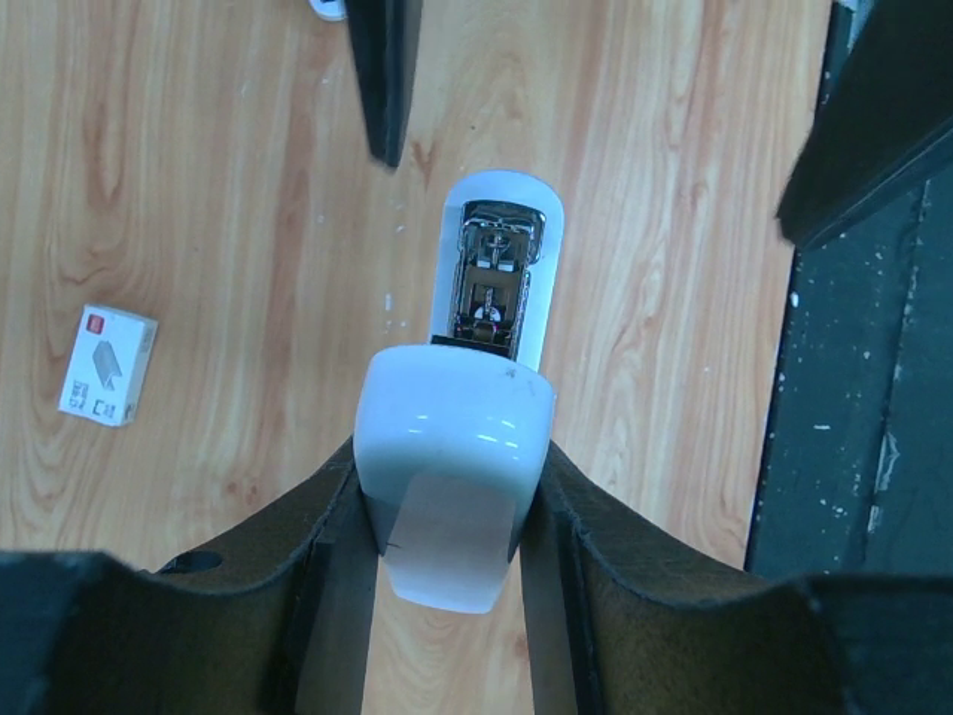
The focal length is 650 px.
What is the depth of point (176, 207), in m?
0.323
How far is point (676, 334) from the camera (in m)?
0.343
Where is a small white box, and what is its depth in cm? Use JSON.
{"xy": [113, 343], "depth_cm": 30.7}
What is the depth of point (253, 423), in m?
0.332
